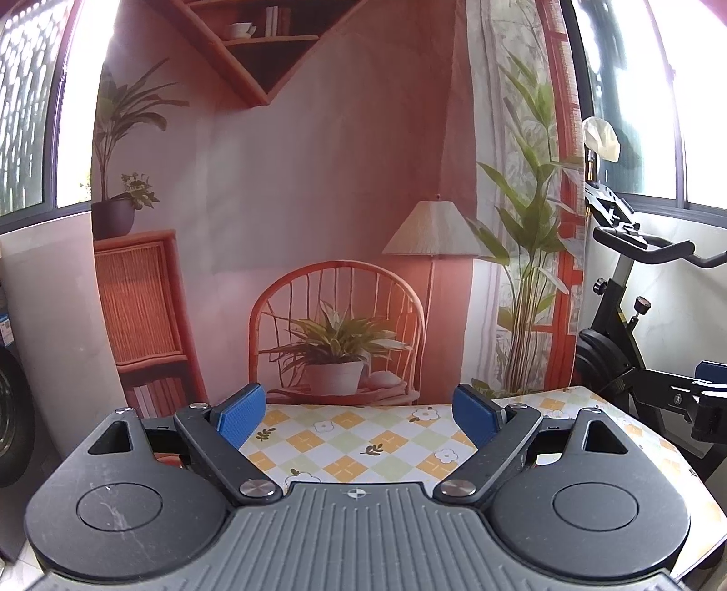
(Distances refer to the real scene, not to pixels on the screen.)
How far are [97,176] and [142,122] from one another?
15.3cm

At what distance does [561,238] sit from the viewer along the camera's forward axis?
82.2cm

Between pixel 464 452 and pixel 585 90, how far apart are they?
5.444 ft

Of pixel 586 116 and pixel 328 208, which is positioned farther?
pixel 586 116

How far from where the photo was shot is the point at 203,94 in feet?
1.817

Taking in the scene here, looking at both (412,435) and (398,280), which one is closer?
(412,435)

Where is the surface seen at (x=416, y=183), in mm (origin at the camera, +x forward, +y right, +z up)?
(705, 116, 244)

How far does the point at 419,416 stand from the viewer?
2.293 feet

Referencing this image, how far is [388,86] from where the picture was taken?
636mm

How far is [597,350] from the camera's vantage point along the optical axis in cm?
89.8

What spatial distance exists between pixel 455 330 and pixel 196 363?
643mm

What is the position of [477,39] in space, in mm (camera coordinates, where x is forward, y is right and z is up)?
(643, 291, 650)

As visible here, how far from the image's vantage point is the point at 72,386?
0.914m

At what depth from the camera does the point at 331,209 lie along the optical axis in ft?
2.239

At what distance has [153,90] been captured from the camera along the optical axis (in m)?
0.522

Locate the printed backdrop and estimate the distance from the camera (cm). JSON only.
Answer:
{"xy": [318, 181], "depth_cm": 66.1}

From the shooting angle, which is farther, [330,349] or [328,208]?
[330,349]

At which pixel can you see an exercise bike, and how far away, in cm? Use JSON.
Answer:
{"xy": [627, 327], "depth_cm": 79.9}

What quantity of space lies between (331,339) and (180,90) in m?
0.663
